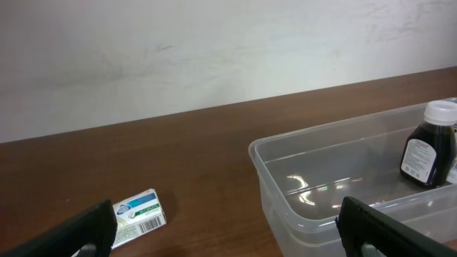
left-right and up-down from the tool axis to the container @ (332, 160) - right: 14 centimeters, down: 11 centimeters
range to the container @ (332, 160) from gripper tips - 26 centimeters
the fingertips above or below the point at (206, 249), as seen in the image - above
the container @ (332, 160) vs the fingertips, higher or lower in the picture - higher
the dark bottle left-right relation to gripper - right
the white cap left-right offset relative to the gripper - right: 25 centimeters
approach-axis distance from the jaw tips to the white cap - 18 centimeters
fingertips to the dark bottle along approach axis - 17 centimeters
